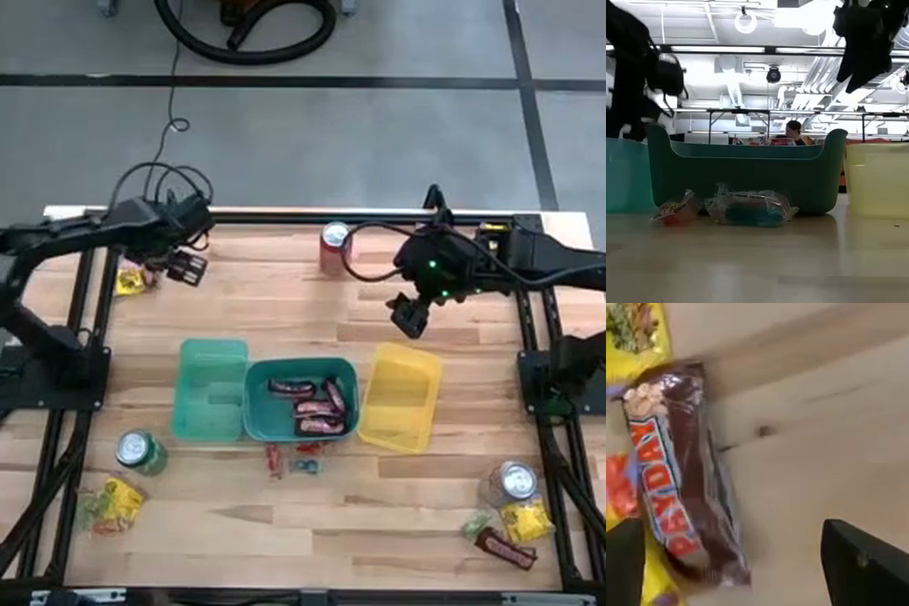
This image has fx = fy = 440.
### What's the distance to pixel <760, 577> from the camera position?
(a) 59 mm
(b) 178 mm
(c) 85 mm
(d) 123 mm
(b)

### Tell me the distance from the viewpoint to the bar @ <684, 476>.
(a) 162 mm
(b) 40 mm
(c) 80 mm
(a)

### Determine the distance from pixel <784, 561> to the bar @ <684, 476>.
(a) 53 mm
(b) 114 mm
(a)

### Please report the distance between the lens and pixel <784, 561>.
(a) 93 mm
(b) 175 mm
(b)

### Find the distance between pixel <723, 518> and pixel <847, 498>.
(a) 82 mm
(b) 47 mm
(b)

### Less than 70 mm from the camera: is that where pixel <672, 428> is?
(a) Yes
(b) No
(b)

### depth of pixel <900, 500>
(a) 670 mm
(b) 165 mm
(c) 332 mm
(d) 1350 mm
(b)

